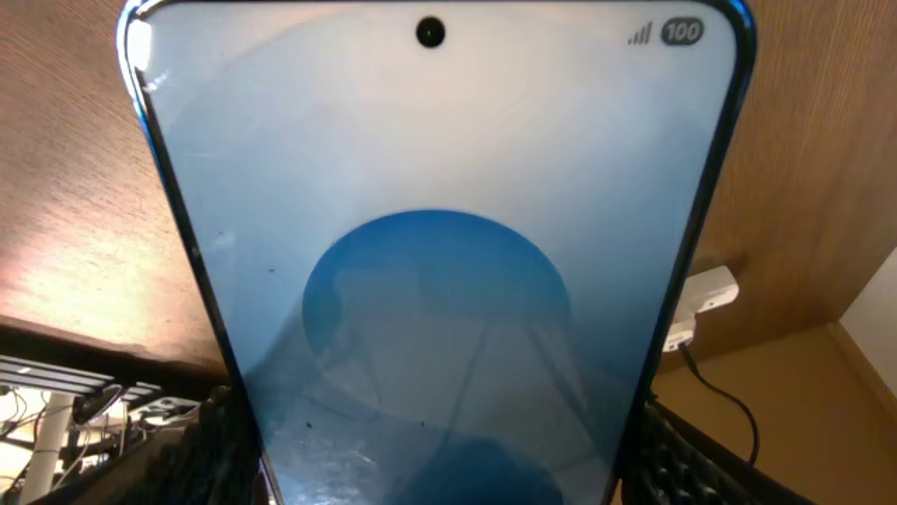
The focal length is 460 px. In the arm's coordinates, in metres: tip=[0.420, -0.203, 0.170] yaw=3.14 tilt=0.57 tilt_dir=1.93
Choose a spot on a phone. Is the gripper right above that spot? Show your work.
Phone: at (440, 160)
Where the gripper would land: (444, 414)
Error right in the image ≈ 0.004 m
Error up in the image ≈ 0.053 m
Image right, in the arm's axes = (cos(yaw), sin(yaw)) = (cos(3.14), sin(3.14)) = (-1.000, 0.002)
Image up, in the arm's axes = (-sin(yaw), cos(yaw)) = (-0.002, -1.000)
Move = error right * image right + error up * image up = 0.004 * (-1.000, 0.002) + 0.053 * (-0.002, -1.000) = (-0.004, -0.053) m
Goal = tip + move = (0.420, -0.203) + (-0.004, -0.053) = (0.416, -0.256) m
Distance to move = sqrt((-0.004)^2 + (-0.053)^2) = 0.053 m
Lined up (within 0.02 m)? 0.053 >= 0.02, so no
